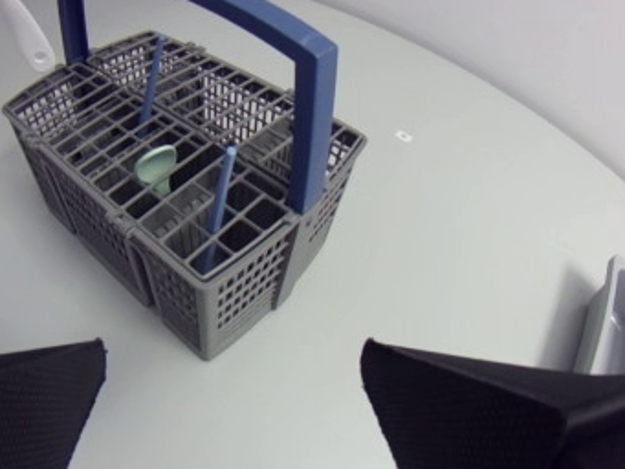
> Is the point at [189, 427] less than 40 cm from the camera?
yes
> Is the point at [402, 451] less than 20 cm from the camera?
yes
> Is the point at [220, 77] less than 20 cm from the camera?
no
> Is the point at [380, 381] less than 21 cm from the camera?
yes
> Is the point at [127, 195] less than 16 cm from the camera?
no
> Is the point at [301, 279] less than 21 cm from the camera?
no
